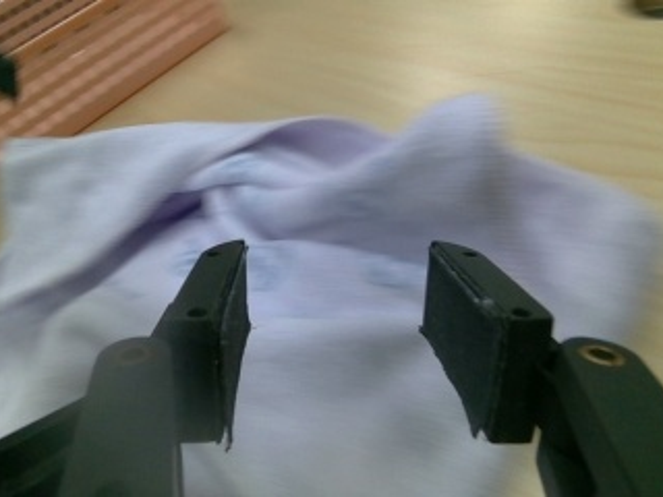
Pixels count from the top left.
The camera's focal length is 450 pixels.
pixel (x=94, y=268) camera distance (cm): 24.4
depth of pixel (x=572, y=284) (cm): 18.9
pixel (x=322, y=280) camera depth (cm): 21.4
pixel (x=659, y=145) depth from viewpoint (cm): 23.2
camera range gap pixel (x=189, y=40) over pixel (x=599, y=94) (cm): 15.9
